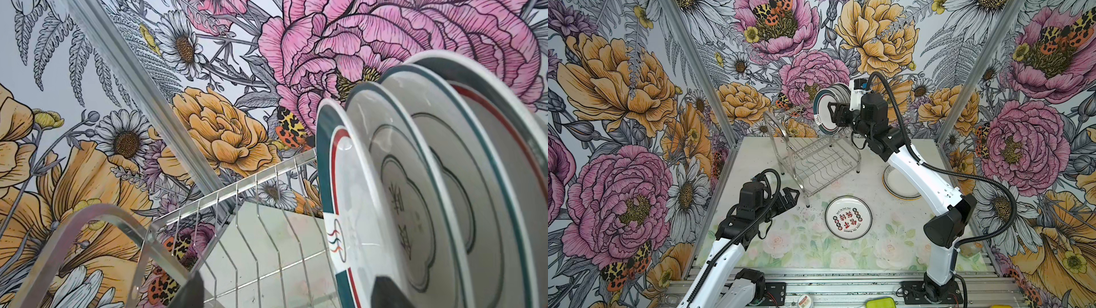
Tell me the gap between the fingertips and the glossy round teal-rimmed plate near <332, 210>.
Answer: 17.2 cm
